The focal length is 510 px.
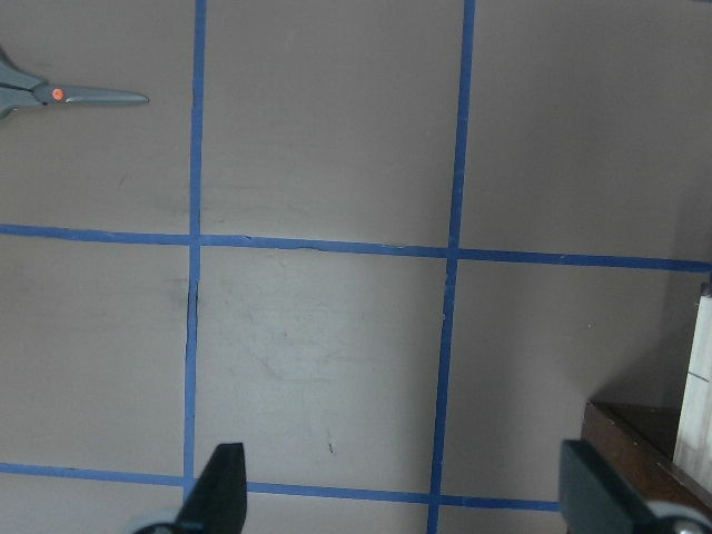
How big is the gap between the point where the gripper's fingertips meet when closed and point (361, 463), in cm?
36.2

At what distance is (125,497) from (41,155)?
0.341m

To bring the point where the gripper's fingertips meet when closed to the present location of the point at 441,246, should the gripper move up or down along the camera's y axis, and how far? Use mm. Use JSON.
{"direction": "up", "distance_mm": 77}

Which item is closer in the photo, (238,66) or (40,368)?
(238,66)

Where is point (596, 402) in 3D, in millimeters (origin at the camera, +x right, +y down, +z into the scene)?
(223, 129, 486)

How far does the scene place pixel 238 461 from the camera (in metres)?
0.138

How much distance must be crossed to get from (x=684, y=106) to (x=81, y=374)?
0.614 m

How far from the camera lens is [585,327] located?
47.9 centimetres

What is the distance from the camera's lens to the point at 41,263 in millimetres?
489

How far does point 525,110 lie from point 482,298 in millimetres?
174

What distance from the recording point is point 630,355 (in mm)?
480

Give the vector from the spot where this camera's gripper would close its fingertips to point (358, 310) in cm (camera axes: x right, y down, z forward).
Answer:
(-1.4, -1.6, 32.3)

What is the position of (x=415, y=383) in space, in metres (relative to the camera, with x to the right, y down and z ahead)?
(0.052, 0.111, 0.488)

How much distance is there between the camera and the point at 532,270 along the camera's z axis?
18.71 inches

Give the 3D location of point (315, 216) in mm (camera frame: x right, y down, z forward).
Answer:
(-42, -46, 477)

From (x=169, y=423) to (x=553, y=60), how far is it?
1.615 ft

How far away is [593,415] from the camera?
18.69 inches

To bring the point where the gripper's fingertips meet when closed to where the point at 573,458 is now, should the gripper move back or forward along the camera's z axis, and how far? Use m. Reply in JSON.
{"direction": "back", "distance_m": 0.024}

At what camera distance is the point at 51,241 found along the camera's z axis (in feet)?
1.596

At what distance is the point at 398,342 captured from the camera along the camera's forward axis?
48.5cm

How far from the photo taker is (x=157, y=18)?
0.464 metres

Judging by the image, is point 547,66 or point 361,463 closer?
point 547,66

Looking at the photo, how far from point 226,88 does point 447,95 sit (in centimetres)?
20.1

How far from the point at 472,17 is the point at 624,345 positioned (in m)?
0.331

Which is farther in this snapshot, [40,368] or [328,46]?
[40,368]
